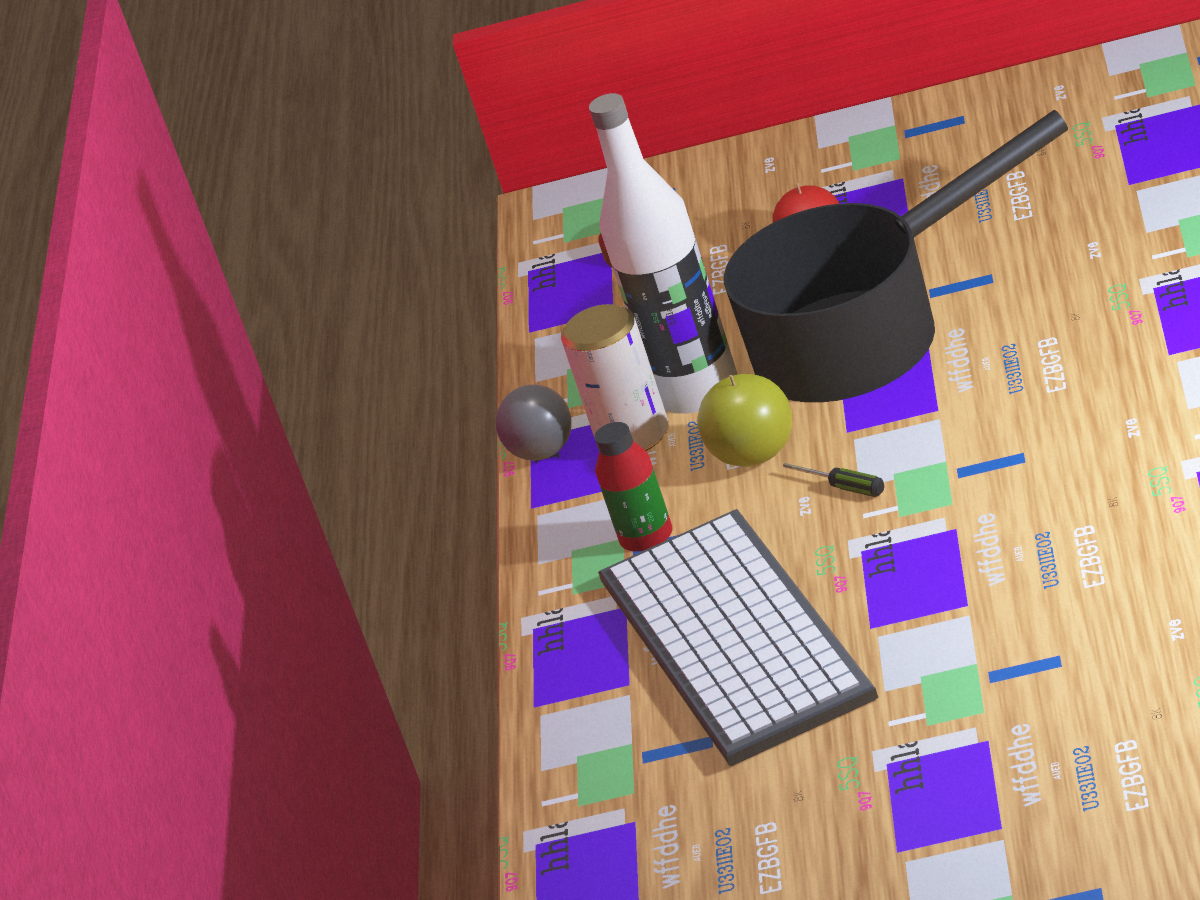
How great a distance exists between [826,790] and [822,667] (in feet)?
0.440

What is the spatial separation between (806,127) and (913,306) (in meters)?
0.443

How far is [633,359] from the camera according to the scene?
376.2 centimetres

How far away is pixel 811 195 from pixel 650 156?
40.5 centimetres

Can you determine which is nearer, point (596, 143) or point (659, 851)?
point (659, 851)

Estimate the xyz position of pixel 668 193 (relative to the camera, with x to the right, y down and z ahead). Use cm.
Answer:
(5.9, -22.0, 374.7)

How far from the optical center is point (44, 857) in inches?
126.36

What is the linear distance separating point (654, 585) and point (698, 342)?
0.280 metres

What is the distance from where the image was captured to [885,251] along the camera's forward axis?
3874 millimetres

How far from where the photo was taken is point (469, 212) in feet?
18.382

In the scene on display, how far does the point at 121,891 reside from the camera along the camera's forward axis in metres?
3.394

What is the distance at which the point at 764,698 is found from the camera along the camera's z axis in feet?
11.327

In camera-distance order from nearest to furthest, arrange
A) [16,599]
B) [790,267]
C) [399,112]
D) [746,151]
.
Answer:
[16,599] < [790,267] < [746,151] < [399,112]

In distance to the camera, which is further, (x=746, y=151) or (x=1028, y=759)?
(x=746, y=151)

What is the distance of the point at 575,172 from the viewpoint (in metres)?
4.348

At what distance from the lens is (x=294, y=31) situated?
614.2 centimetres

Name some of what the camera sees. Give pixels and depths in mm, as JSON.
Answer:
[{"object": "pot", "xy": [851, 285], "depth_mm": 3915}, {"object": "bottle", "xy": [659, 267], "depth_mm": 3754}]

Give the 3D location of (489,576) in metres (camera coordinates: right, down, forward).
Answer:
(-0.125, 0.143, 4.934)
